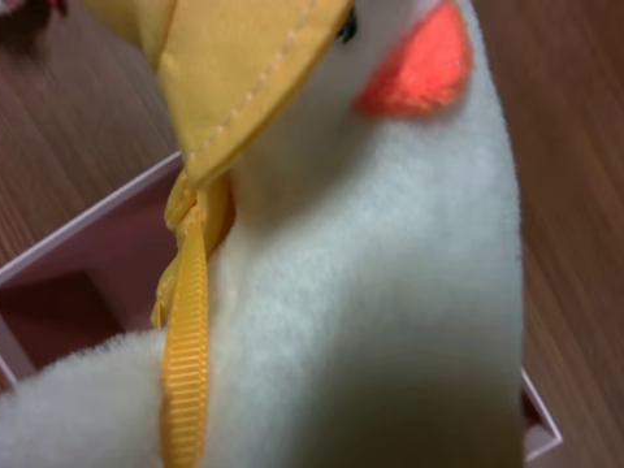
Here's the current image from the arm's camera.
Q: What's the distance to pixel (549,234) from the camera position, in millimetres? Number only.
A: 262
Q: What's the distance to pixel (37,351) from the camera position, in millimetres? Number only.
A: 202
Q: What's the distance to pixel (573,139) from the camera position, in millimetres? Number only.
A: 257
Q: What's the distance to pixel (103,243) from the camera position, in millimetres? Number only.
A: 246
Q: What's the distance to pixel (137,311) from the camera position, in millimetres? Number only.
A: 272
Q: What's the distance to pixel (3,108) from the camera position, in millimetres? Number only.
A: 269
